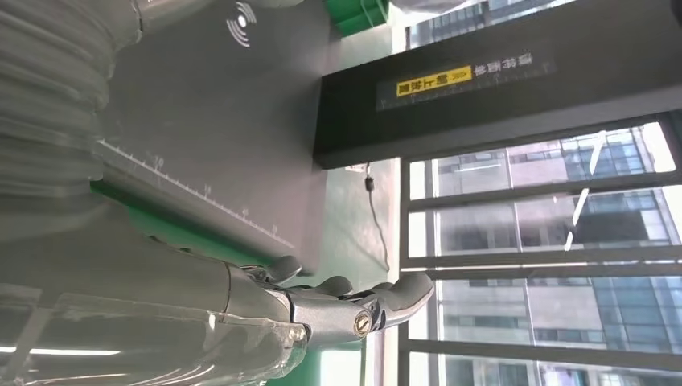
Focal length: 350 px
Q: Find the distance between the surface at (391, 83) and the camera.
A: Approx. 17.3 inches
Q: Find the distance between the surface at (405, 137) and the camera.
A: Approx. 15.8 inches
Q: Find the distance between the surface at (586, 104) and the camera.
A: Approx. 12.8 inches
